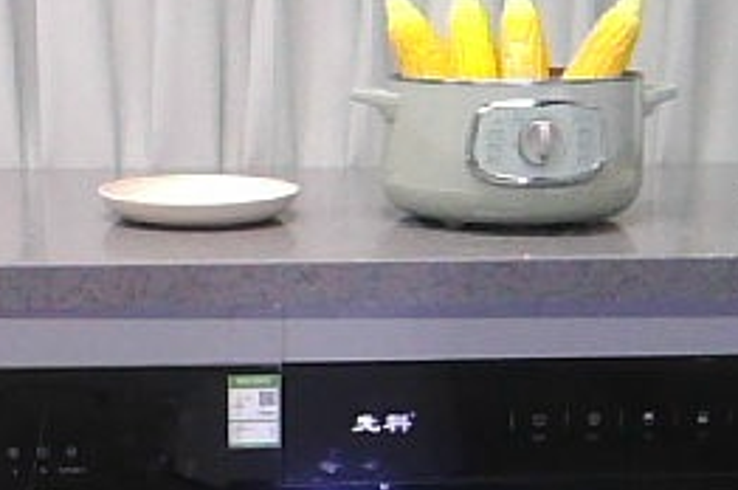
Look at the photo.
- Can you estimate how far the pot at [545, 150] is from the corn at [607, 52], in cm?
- Around 16.8 cm
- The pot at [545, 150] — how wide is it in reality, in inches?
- Around 4.8 in
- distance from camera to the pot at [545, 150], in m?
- Around 1.197 m
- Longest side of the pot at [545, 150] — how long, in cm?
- Around 22.6 cm
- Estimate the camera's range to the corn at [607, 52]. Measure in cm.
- Around 129.9 cm
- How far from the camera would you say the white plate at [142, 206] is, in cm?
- Around 127.0 cm
